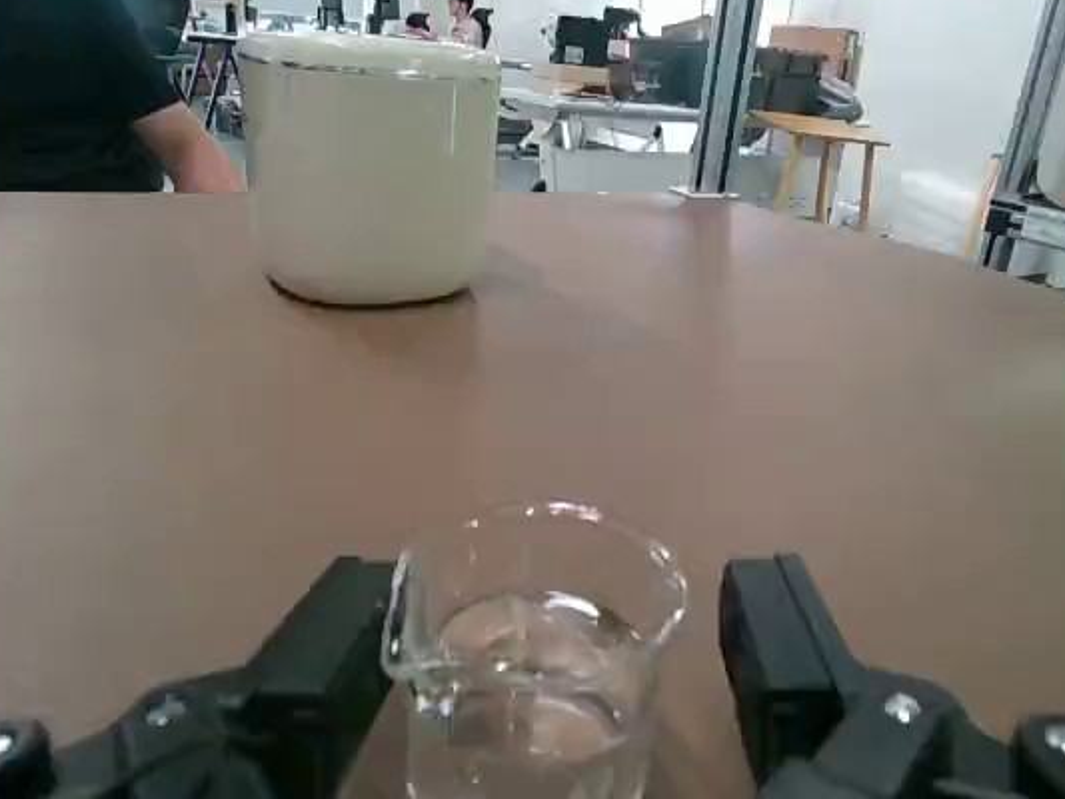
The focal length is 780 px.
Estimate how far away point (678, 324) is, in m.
0.454
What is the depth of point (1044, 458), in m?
0.337
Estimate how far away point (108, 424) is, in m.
0.277
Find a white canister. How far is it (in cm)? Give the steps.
Position in the image: (370, 130)
Edges: (368, 36), (368, 304)
Size in pixels = 304 - 36 = 268 px
Real size: about 13.6 cm
Distance from the camera = focal length * real size / size in pixels = 780 * 13.6 / 268 = 39.6 cm
